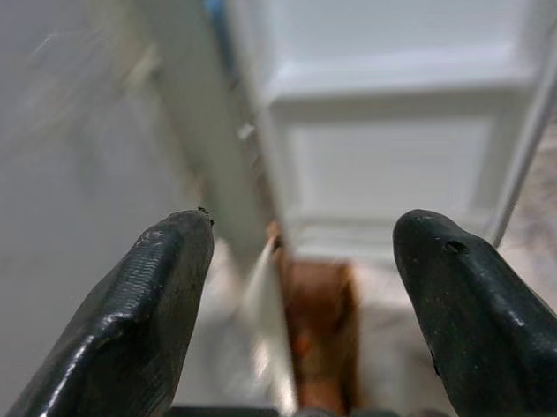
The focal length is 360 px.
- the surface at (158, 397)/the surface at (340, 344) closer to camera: The surface at (158, 397).
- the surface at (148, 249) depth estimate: 7.2 cm.
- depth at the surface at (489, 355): 6.3 cm.
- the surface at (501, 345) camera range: 6.0 cm.
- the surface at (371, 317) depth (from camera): 90.9 cm.
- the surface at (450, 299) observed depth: 7.3 cm.
